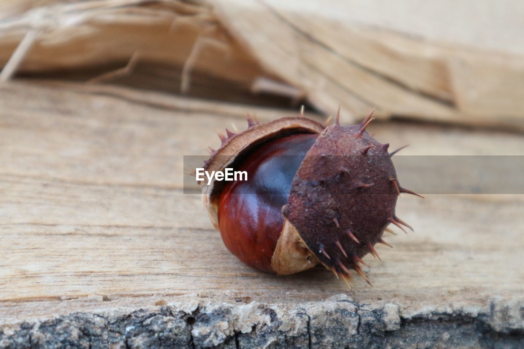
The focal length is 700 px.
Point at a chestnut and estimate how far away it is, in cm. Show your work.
Location: (303, 195)
Opposite edges: (203, 190), (419, 195)
Size in pixels = sqrt((419 - 203)^2 + (195 - 190)^2) = 216 px
True size ≈ 4.8 cm
Distance from the camera = focal length * true size / size in pixels = 700 * 4.8 / 216 = 15.6 cm
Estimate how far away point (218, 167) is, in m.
0.17
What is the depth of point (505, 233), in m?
0.21
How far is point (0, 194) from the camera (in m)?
0.19
